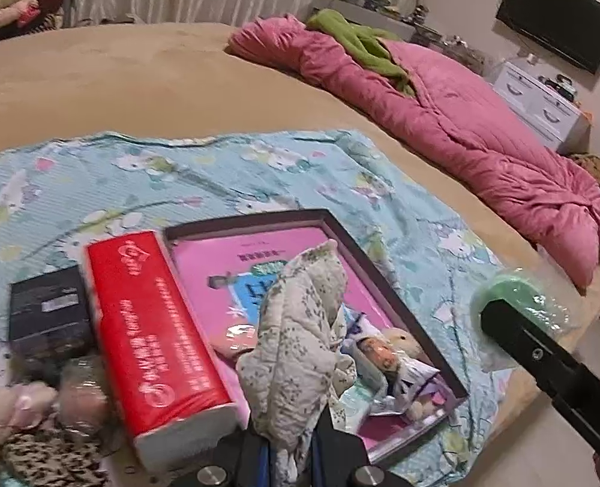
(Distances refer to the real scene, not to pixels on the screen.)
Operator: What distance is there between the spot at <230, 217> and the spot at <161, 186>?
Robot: 14.8 cm.
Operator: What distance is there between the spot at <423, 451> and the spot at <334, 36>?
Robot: 112.3 cm.
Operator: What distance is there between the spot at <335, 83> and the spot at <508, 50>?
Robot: 186.0 cm.
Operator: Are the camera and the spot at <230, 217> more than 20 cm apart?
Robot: Yep.
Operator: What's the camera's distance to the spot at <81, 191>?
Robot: 45.4 cm.
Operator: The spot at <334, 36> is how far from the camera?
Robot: 102.9 cm.
